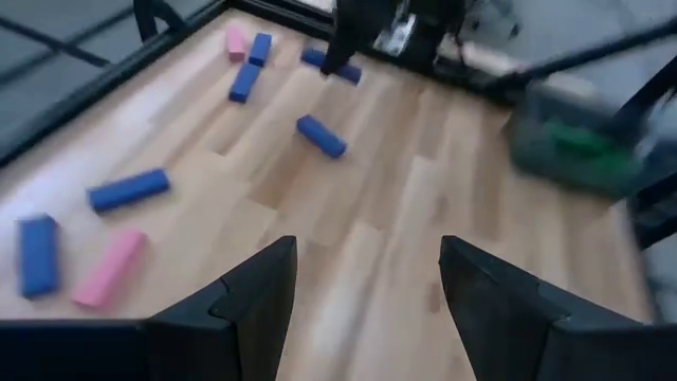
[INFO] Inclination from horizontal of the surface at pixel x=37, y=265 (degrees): 1
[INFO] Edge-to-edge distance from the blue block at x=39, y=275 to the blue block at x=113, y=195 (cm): 3.2
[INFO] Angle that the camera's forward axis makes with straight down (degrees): 39
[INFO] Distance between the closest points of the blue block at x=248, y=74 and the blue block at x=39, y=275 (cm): 25.4
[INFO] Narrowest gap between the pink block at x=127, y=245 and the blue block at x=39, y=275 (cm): 1.7
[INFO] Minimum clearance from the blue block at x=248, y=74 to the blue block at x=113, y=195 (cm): 15.8
